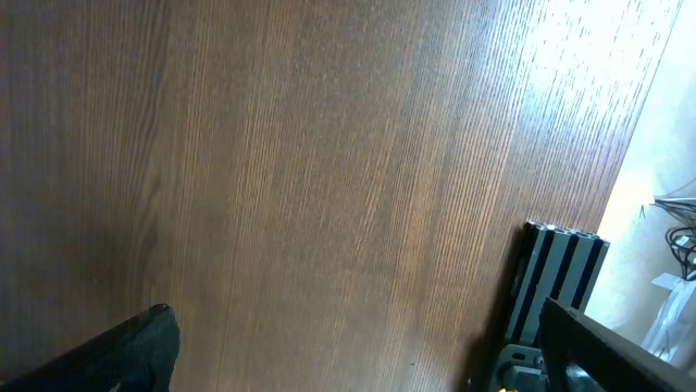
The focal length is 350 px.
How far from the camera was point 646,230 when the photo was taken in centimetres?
29.9

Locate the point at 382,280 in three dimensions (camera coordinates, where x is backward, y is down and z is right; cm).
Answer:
(-32.1, 7.8, 3.4)

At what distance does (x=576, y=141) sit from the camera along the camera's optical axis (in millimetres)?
287

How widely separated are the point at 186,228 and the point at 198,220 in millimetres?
14

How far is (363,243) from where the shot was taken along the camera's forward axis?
0.314 meters

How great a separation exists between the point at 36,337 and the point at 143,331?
39.1 centimetres

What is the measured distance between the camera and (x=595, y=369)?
7.1 centimetres

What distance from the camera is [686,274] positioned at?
30.5 cm

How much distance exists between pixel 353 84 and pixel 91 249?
285 mm

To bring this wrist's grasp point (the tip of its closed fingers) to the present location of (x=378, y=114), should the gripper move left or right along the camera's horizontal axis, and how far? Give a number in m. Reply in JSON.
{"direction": "right", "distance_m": 0.028}

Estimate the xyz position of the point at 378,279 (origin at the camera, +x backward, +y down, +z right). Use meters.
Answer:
(-0.320, 0.077, 0.031)

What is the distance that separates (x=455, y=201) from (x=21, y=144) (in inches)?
15.08

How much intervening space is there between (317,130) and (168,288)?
0.675 feet

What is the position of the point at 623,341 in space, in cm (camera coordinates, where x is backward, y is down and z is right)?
(-6.9, 2.9, 5.5)

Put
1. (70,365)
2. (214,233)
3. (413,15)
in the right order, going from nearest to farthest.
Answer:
(70,365)
(413,15)
(214,233)

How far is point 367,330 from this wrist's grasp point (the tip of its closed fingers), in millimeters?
256

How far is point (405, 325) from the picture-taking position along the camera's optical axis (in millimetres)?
329

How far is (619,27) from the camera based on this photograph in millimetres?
268

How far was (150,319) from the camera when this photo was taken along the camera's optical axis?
8.5cm

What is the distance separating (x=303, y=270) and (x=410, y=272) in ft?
0.317

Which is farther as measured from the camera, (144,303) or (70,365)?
(144,303)

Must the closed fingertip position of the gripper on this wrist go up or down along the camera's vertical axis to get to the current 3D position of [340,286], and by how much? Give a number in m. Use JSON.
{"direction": "down", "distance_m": 0.050}

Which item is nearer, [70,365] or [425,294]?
[70,365]

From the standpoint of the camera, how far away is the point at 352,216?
0.309m

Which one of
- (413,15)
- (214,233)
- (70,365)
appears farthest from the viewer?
(214,233)

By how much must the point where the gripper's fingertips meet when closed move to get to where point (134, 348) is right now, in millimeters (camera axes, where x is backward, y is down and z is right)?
(17, 0, -47)

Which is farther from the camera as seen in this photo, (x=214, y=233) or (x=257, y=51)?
(x=214, y=233)
